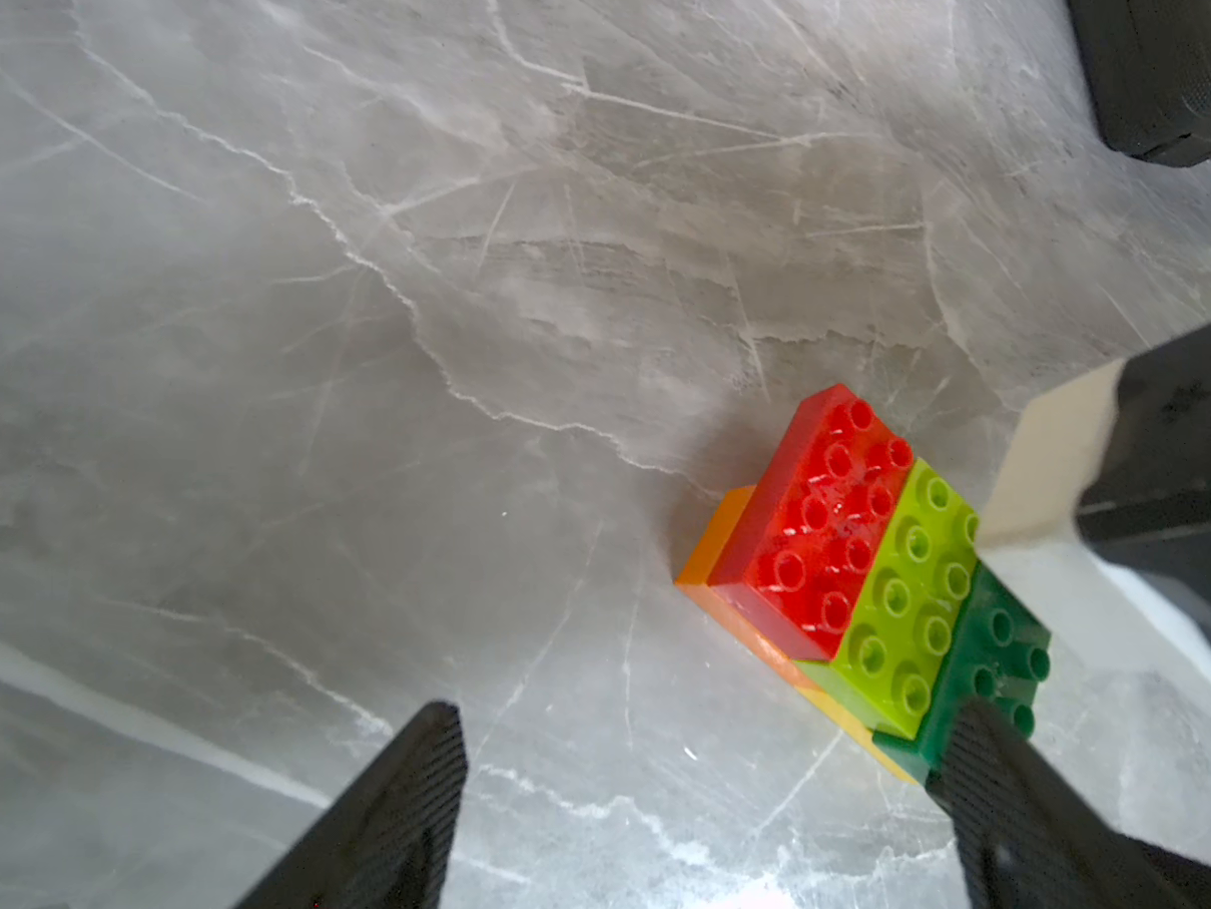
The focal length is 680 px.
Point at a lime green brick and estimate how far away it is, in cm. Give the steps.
Position in the image: (879, 674)
Edge pixels: (850, 709), (969, 506)
Size in pixels = sqrt((969 - 850)**2 + (709 - 506)**2) = 235 px
Physical size ~ 6.4 cm
Distance from the camera = focal length * physical size / size in pixels = 680 * 6.4 / 235 = 18.5 cm
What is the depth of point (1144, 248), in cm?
35.8
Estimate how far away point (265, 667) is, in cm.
15.0
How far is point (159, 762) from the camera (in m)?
0.138
